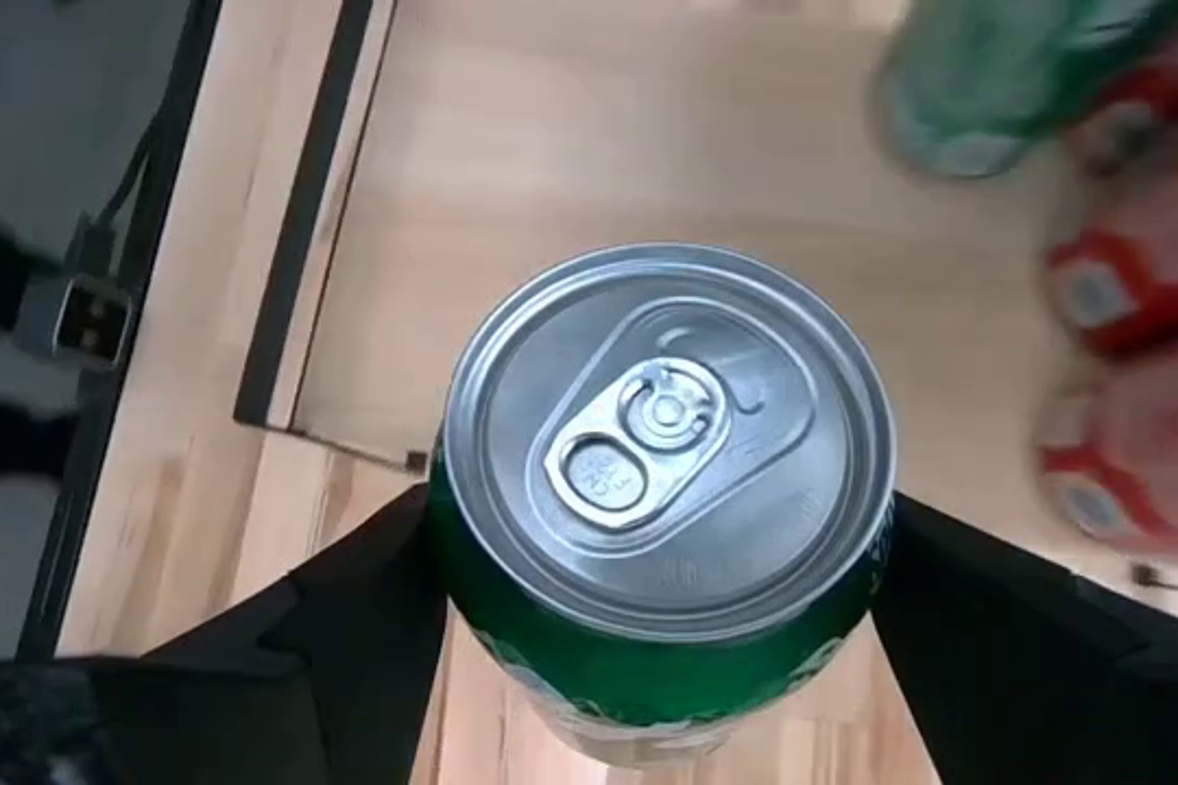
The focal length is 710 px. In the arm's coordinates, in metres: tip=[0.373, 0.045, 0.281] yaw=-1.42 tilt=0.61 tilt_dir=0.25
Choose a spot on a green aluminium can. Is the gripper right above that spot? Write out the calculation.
Green aluminium can: at (662, 491)
Where the gripper would land: (672, 511)
Offset right in the picture ≈ -0.001 m
Offset up in the picture ≈ -0.001 m
Picture right, in the arm's axes = (cos(yaw), sin(yaw)) = (cos(-1.42), sin(-1.42)) = (0.150, -0.989)
Picture up, in the arm's axes = (-sin(yaw), cos(yaw)) = (0.989, 0.150)
Move = offset right × picture right + offset up × picture up = -0.001 × (0.150, -0.989) + (-0.001) × (0.989, 0.150) = (-0.001, 0.001) m
New position = tip + move = (0.373, 0.045) + (-0.001, 0.001) = (0.372, 0.046) m
Length of the move = √((-0.001)² + 0.001²) = 0.001 m
Lined up (within 0.02 m)? 0.001 < 0.02, so yes
